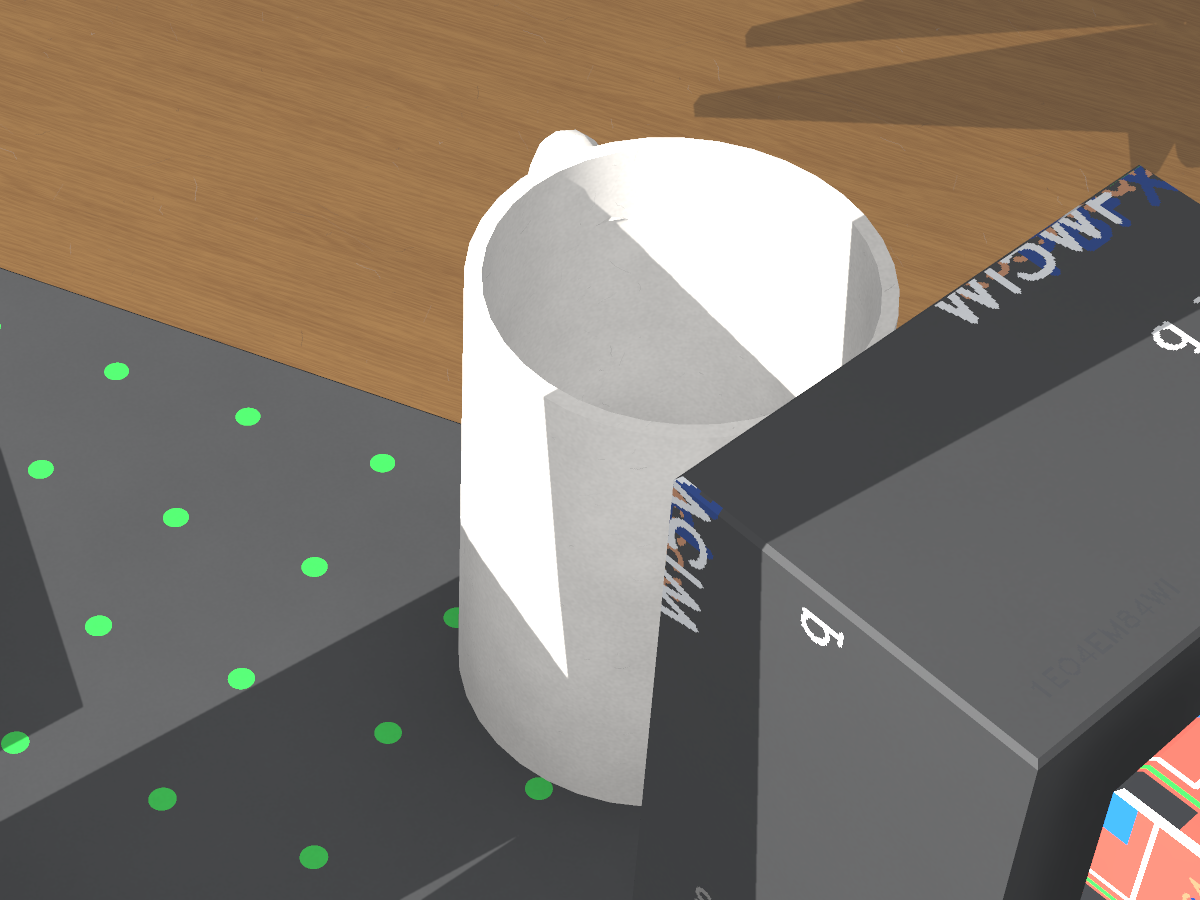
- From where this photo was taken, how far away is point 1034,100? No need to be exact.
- 180 centimetres
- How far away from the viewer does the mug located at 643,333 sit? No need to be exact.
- 53 centimetres
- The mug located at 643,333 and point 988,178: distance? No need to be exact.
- 125 centimetres
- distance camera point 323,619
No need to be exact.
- 55 centimetres
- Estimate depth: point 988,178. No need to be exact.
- 175 centimetres
